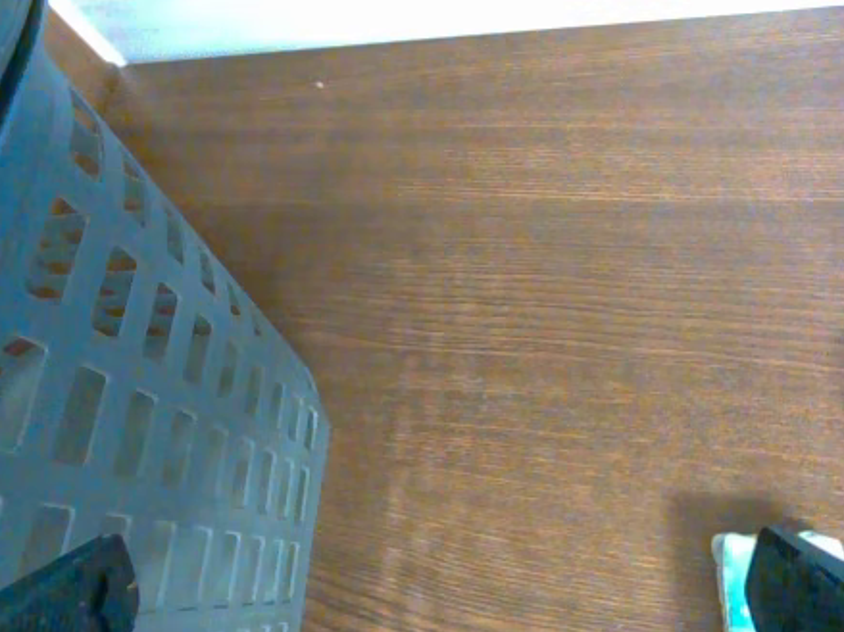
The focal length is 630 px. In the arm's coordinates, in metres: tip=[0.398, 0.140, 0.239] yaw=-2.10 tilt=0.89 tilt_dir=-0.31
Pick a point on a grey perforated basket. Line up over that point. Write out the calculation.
Grey perforated basket: pixel (91, 404)
Going straight down, the gripper lands at: (570, 598)
Gap right in the image ≈ -0.104 m
Gap up in the image ≈ 0.043 m
Image right, in the arm's axes = (cos(yaw), sin(yaw)) = (cos(-2.10), sin(-2.10)) = (-0.505, -0.863)
Image up, in the arm's axes = (-sin(yaw), cos(yaw)) = (0.863, -0.505)
Move = gap right × image right + gap up × image up = -0.104 × (-0.505, -0.863) + 0.043 × (0.863, -0.505) = (0.090, 0.068) m
New position = tip + move = (0.398, 0.140) + (0.090, 0.068) = (0.488, 0.208) m
Distance to move = √(0.090² + 0.068²) = 0.113 m
Lined up already (within 0.02 m)? 0.113 ≥ 0.02, so no
